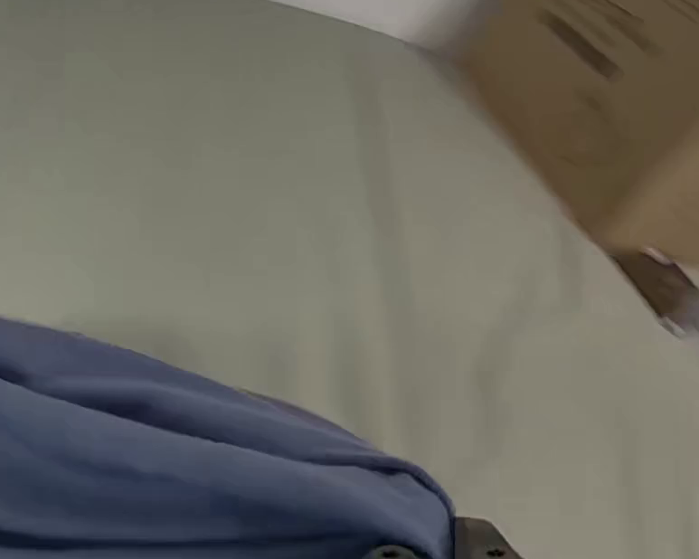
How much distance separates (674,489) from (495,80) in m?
0.800

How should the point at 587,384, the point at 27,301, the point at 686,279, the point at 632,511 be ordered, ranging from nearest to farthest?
the point at 27,301
the point at 632,511
the point at 587,384
the point at 686,279

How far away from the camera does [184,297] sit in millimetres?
369

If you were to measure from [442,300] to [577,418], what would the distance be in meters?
0.173

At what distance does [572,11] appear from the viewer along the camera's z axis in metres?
0.772

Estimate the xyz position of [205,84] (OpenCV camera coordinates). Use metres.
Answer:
(-0.178, -0.233, 0.585)

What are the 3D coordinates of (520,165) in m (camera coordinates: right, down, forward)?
(0.282, -0.197, 0.820)

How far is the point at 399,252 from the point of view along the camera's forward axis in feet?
1.654

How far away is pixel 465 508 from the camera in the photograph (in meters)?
0.330

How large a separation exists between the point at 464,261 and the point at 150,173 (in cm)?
32.8

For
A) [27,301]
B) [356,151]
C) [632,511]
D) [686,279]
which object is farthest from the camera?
[686,279]

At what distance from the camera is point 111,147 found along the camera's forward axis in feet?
1.464

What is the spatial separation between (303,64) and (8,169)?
47.0 cm

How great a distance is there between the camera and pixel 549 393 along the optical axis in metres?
0.449

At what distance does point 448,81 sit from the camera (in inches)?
38.11

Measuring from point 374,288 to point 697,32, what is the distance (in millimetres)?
602

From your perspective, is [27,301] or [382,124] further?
[382,124]

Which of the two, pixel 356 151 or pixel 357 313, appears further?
pixel 356 151

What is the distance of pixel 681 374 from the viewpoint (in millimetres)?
576

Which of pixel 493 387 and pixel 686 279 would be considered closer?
pixel 493 387

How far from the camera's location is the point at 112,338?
0.321m

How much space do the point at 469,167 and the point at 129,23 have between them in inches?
20.75

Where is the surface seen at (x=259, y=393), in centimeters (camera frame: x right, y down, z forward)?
(-6.1, 7.5, 33.7)
